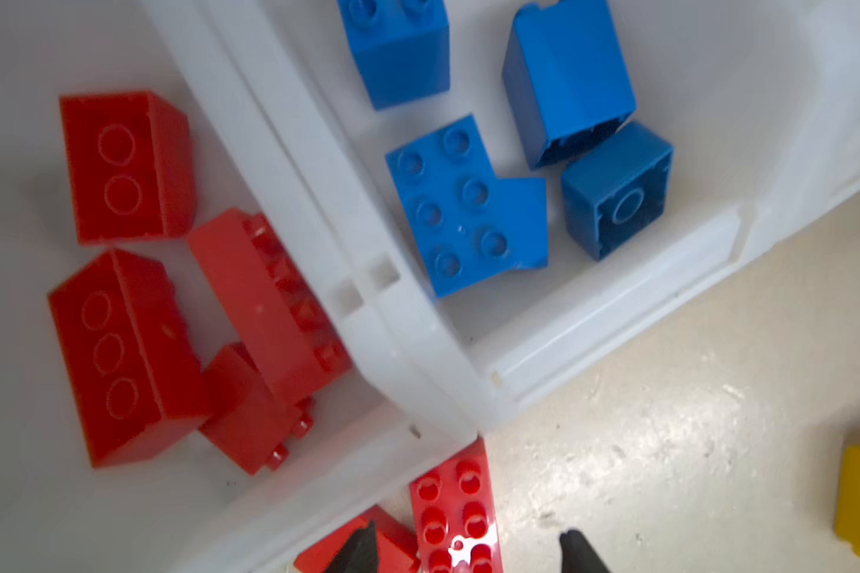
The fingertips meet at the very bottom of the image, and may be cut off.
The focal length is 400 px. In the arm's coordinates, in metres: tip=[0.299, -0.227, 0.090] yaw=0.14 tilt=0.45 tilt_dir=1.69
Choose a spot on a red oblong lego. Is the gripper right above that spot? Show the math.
Red oblong lego: at (455, 494)
Going straight down, the gripper lands at: (466, 468)
Gap right in the image ≈ -0.005 m
Gap up in the image ≈ -0.010 m
Image right, in the arm's axes = (cos(yaw), sin(yaw)) = (cos(0.14), sin(0.14)) = (0.990, 0.140)
Image up, in the arm's axes = (-sin(yaw), cos(yaw)) = (-0.140, 0.990)
Move = gap right * image right + gap up * image up = -0.005 * (0.990, 0.140) + (-0.010) * (-0.140, 0.990) = (-0.004, -0.011) m
New position = tip + move = (0.299, -0.227) + (-0.004, -0.011) = (0.295, -0.238) m
Length of the move = sqrt((-0.004)^2 + (-0.011)^2) = 0.012 m
Lined up (within 0.02 m)? 0.012 < 0.02, so yes
